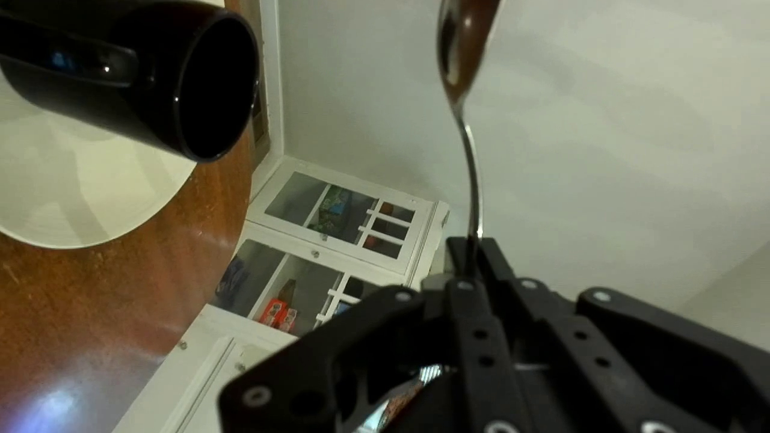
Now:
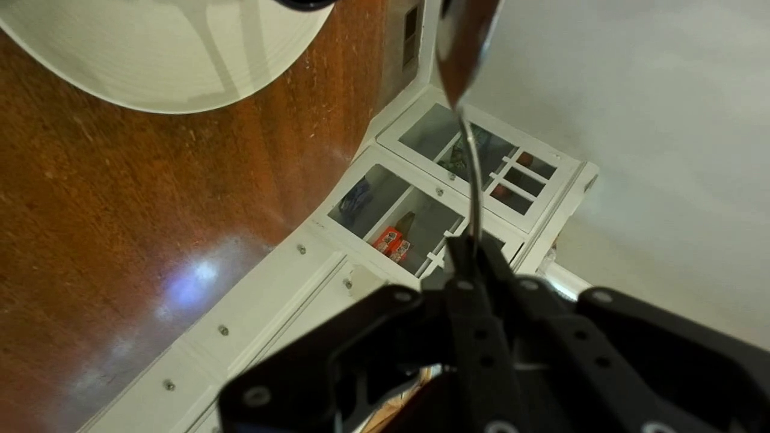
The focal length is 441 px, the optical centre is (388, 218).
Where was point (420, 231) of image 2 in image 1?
[303, 296]
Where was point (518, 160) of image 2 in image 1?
[381, 210]
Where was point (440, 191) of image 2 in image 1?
[316, 253]
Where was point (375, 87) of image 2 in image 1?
[247, 181]
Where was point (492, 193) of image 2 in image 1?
[364, 245]
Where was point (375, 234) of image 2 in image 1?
[259, 309]
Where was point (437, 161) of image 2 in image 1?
[306, 225]
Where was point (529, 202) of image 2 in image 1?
[399, 246]
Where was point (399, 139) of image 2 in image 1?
[265, 211]
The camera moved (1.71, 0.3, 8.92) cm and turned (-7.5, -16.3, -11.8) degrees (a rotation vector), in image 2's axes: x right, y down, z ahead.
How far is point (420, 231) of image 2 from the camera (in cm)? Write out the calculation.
In image 1: (303, 296)
Lens distortion: small
Corrected for the turn = (303, 296) rotated by (7.5, 16.3, 11.8) degrees = (421, 231)
Parallax in x = 421 - 420 = 1 px, too small to triangulate
Depth ≈ 209.2 cm
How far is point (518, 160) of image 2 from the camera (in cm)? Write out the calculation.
In image 1: (381, 210)
Lens distortion: small
Corrected for the turn = (381, 210) rotated by (7.5, 16.3, 11.8) degrees = (517, 162)
Parallax in y = 162 - 160 = 2 px, too small to triangulate
Depth ≈ 220.3 cm
